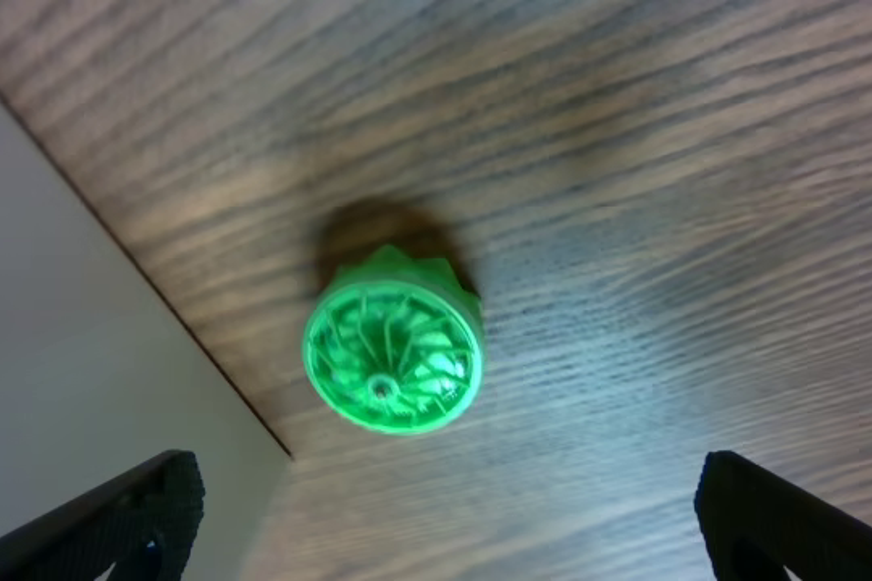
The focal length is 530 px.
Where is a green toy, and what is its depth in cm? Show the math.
Location: (393, 339)
Edge pixels: (309, 320), (483, 362)
Size in pixels = √((483 − 309)² + (362 − 320)²) = 179 px
True size ≈ 4.8 cm
Depth = focal length × true size ÷ size in pixels = 530 × 4.8 ÷ 179 = 14.2 cm
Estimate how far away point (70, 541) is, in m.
0.06
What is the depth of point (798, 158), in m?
0.13
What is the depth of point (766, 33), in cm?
12.3
